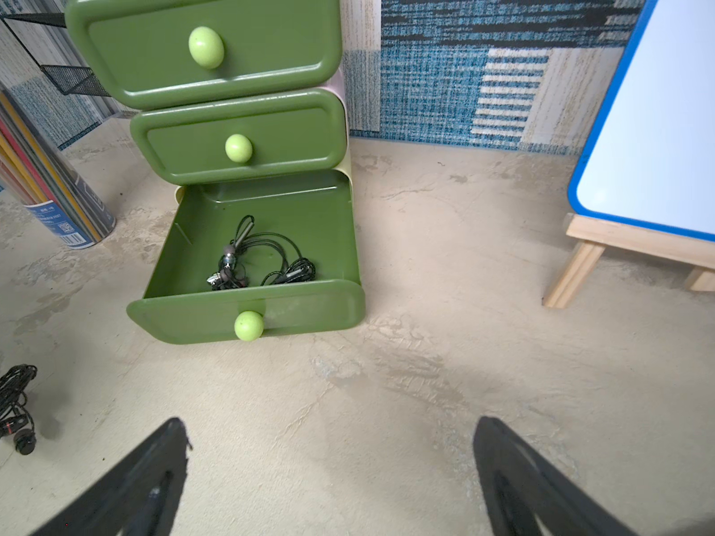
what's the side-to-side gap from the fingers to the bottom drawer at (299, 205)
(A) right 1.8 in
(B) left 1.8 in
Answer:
B
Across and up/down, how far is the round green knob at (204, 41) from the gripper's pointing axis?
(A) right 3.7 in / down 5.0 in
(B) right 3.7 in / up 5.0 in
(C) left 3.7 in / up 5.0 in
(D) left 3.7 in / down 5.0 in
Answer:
C
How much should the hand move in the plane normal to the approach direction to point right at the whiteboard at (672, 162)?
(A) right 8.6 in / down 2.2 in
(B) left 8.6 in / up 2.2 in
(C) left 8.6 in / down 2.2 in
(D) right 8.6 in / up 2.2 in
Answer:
D
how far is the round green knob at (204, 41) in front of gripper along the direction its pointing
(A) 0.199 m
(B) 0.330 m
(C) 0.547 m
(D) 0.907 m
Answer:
A
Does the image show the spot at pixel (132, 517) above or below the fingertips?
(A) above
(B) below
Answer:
B
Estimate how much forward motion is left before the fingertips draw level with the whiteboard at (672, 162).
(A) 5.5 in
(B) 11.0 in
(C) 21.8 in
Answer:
A
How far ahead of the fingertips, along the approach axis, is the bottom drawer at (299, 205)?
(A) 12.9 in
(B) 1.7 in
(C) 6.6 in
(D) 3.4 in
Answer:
A
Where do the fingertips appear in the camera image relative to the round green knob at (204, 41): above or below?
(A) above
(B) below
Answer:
B
